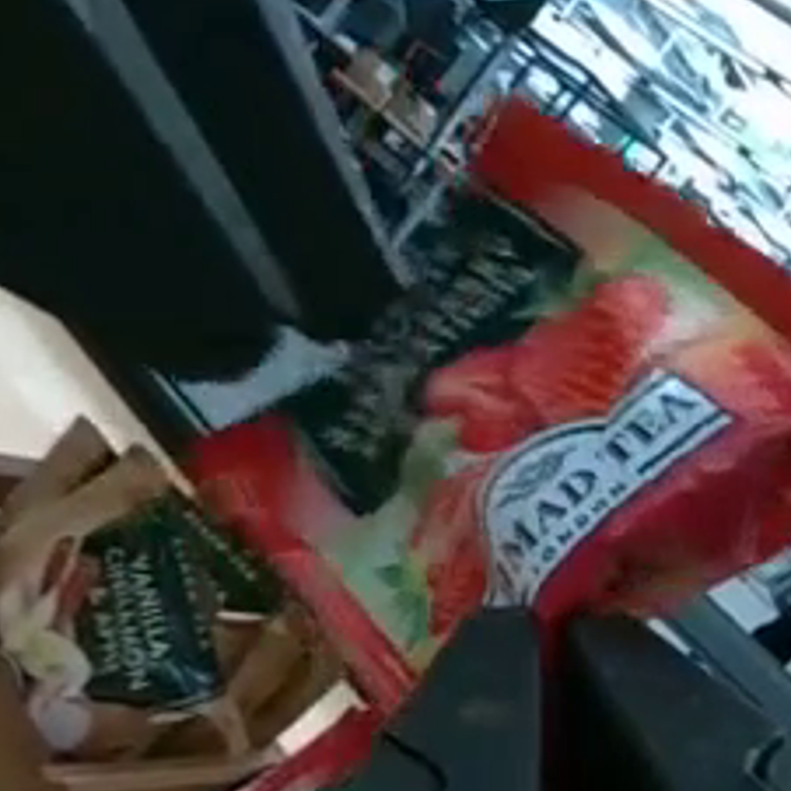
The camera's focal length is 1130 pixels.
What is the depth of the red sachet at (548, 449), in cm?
11.4
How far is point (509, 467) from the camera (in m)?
0.11
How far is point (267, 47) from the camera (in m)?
0.13
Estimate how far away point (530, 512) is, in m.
0.11
